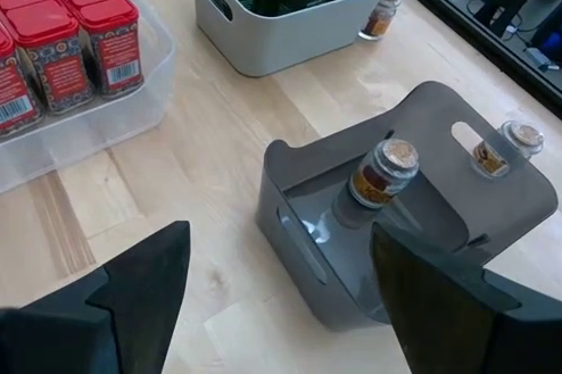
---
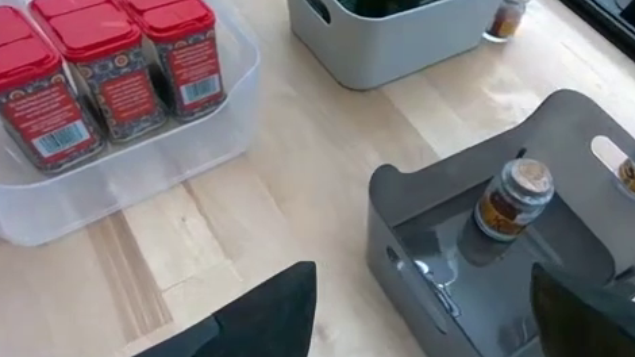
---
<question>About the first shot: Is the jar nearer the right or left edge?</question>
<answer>right</answer>
